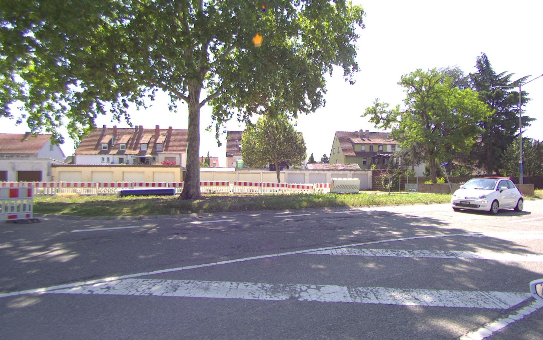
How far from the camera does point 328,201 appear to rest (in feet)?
42.8

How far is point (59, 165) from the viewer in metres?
30.2

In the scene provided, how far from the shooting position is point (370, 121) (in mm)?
36905

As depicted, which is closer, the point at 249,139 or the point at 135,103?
the point at 135,103

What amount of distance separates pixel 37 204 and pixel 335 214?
1186 cm

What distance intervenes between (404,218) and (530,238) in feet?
10.9

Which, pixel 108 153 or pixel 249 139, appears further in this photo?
pixel 108 153

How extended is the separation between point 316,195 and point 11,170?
107ft

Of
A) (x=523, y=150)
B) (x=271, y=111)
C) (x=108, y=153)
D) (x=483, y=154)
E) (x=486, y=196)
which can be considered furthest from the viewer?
(x=108, y=153)

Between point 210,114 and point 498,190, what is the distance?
50.3 ft

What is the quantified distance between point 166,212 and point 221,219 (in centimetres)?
229

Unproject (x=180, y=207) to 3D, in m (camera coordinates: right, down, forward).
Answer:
(-3.53, 1.29, 10.60)

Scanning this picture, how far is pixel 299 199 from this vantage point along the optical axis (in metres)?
13.1

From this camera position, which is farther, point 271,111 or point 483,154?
point 483,154

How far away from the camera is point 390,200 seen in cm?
1453

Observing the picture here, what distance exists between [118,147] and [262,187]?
41730 millimetres

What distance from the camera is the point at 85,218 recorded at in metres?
8.85

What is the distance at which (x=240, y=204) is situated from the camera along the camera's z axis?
11344mm

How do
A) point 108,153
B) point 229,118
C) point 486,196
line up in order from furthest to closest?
point 108,153 > point 229,118 > point 486,196

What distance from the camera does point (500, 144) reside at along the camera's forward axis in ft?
133

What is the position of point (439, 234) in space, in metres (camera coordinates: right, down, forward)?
(4.21, 1.52, 7.09)

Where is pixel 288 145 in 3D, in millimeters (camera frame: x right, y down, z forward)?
(1398, -2444, 26764)

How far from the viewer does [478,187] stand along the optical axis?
41.5ft
